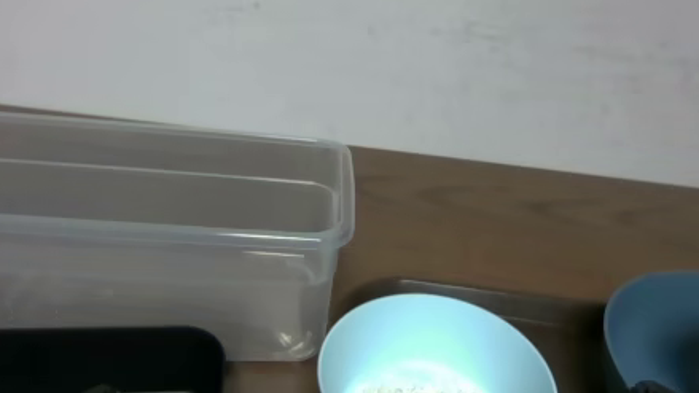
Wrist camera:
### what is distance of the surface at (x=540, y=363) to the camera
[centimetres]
Approximately 26.2 cm.

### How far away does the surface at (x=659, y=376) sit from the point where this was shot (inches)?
Looks like 12.5 in.

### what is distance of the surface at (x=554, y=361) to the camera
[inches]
Roughly 12.9 in.

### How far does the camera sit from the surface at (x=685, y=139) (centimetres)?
It's roughly 57.9 cm from the lens.

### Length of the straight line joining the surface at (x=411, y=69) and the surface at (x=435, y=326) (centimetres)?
Looks like 34.4 cm.

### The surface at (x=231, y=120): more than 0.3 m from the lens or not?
yes

